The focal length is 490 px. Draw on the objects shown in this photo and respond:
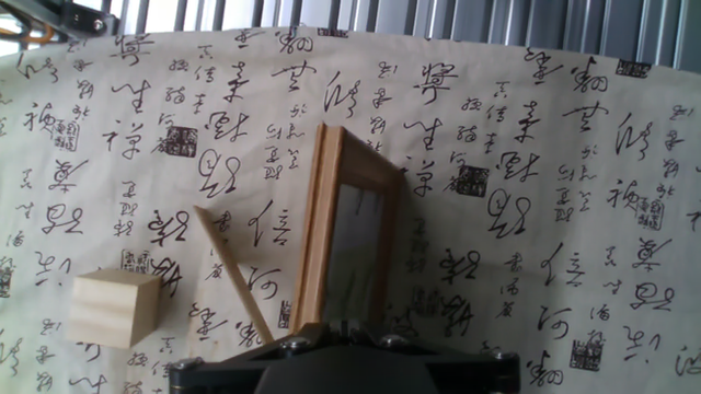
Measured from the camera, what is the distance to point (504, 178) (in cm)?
50.3

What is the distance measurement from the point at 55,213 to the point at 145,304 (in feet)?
0.451

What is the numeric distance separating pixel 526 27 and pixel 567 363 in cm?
34.4

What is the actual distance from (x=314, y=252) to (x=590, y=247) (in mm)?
354

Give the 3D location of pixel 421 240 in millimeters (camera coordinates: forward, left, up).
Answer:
(502, -69, -49)

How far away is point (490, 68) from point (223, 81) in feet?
0.884

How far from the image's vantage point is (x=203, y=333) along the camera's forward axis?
1.640 feet

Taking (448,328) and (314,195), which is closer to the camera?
(314,195)

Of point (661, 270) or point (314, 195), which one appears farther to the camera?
point (661, 270)

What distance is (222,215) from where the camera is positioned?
1.649ft

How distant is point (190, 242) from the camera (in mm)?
501

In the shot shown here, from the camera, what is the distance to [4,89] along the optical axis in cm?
49.9

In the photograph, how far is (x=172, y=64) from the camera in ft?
1.629

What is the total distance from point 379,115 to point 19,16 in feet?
1.108

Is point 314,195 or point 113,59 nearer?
point 314,195

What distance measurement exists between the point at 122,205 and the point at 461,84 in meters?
0.363

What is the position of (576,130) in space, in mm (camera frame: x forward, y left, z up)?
(503, -226, 62)

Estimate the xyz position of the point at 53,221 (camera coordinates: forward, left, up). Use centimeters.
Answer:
(50.0, 30.2, -2.9)

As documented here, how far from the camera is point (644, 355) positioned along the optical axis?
501 mm

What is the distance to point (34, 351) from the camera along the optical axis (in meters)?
0.497

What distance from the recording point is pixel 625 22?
0.510m
